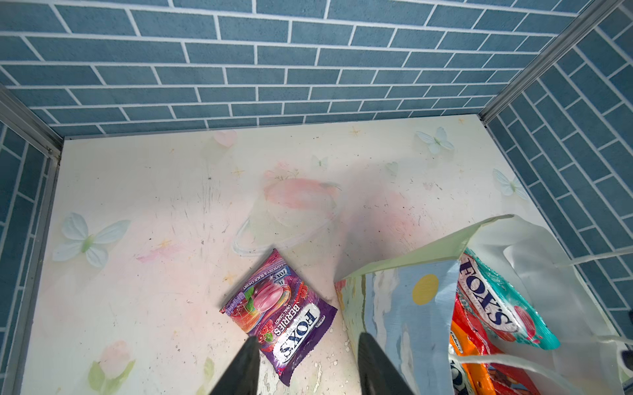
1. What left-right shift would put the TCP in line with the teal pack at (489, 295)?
211 mm to the right
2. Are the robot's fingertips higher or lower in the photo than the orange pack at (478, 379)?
Higher
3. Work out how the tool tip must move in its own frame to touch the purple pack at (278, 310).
46 mm to the left / 210 mm down / 205 mm forward
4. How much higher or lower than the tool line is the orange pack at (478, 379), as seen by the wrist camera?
160 mm down
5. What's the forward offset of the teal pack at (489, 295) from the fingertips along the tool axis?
Approx. 126 mm
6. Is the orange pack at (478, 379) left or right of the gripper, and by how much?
181 mm to the right
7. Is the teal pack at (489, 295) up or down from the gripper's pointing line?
Down
